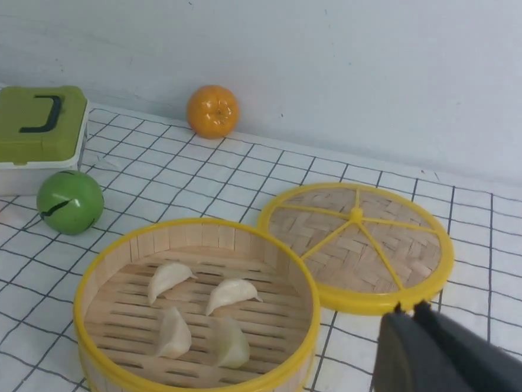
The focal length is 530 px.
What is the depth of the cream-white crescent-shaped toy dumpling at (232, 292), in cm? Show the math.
True size ≈ 4.7 cm
Endpoints: (209, 299), (254, 287)
Size in the image = √((254 − 209)² + (299 − 287)²) = 47 px
Depth = focal length × true size ÷ size in the image = 530 × 4.7 ÷ 47 = 53.0 cm
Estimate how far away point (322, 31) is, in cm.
72.7
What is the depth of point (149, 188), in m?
0.727
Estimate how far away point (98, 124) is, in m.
0.867
